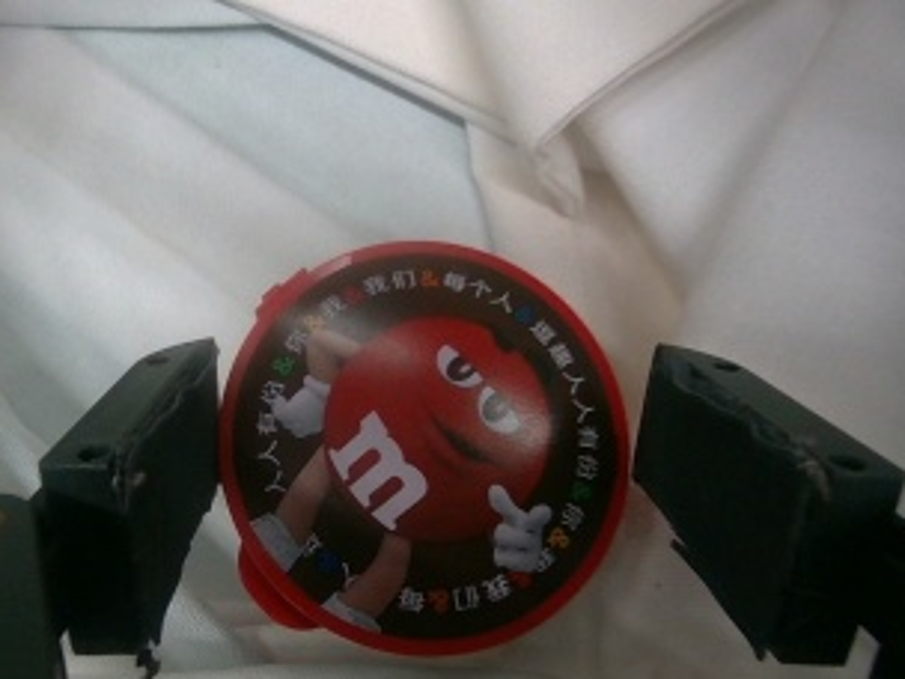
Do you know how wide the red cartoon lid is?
0.052 metres
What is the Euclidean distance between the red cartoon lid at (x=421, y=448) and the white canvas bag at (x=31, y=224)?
0.141 metres
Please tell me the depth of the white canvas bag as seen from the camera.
0.180 metres
